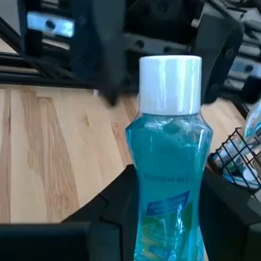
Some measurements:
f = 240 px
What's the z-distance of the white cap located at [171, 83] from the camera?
The camera is 9 centimeters from the white cap located at [171, 83].
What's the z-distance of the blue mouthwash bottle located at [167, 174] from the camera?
The camera is 9 centimeters from the blue mouthwash bottle located at [167, 174].
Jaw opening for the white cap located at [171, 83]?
Maybe 2 centimeters.
